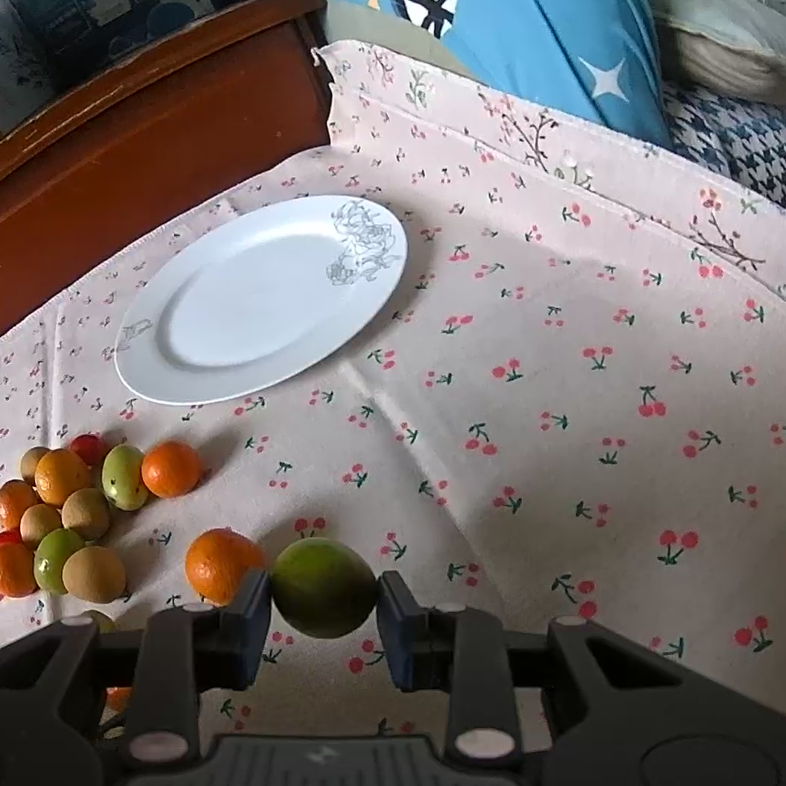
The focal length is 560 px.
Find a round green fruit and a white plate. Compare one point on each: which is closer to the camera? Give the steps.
Round green fruit: at (321, 585), depth ~ 13.2 cm
White plate: at (280, 286), depth ~ 34.7 cm
Compare the depths: 13.2 < 34.7
Answer: round green fruit
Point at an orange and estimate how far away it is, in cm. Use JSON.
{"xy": [218, 558], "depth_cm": 20.3}
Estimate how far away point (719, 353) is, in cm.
19.9
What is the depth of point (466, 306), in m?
0.277
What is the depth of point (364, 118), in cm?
41.1
